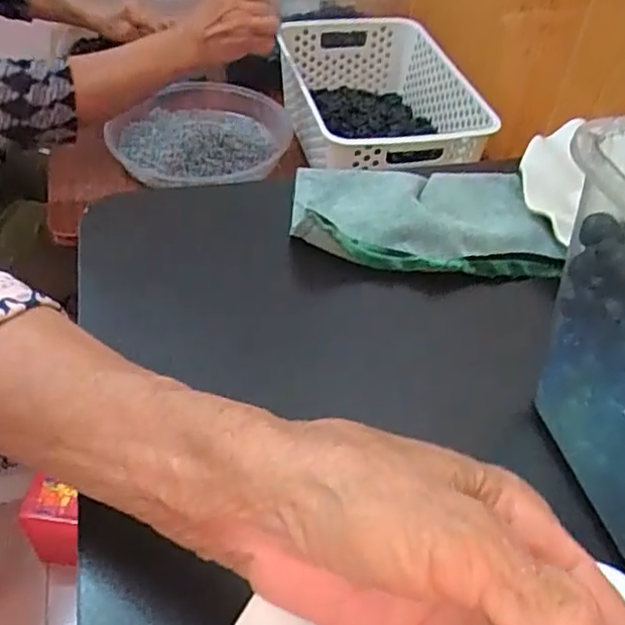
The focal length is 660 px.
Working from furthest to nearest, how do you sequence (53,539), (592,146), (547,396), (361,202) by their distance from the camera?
(53,539), (361,202), (547,396), (592,146)

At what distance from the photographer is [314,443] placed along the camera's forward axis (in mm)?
186

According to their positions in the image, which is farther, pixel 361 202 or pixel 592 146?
pixel 361 202

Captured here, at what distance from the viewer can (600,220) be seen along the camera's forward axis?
0.878 feet

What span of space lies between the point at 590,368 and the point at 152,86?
66.1 cm

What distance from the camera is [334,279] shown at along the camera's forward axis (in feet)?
1.41

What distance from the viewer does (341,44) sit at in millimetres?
966

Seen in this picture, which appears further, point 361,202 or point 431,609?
point 361,202

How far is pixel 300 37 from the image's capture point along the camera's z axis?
93.6 cm

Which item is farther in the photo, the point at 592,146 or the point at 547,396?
the point at 547,396

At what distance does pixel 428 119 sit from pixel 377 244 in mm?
579

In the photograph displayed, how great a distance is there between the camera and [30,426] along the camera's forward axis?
9.18 inches

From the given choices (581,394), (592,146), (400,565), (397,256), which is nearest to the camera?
(400,565)

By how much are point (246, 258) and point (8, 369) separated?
8.92 inches

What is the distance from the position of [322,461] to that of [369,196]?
0.979ft

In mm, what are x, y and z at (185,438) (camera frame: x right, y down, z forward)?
(-40, 39, 204)

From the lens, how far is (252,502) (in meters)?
0.18

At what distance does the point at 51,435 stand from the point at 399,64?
0.88 meters

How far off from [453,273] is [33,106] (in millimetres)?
501

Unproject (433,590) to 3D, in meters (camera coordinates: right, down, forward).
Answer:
(0.031, 0.070, 0.165)

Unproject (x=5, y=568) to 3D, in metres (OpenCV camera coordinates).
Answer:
(-0.501, 0.417, 1.063)

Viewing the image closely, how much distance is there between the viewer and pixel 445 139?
0.74 meters

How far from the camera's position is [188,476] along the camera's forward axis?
19.9 centimetres
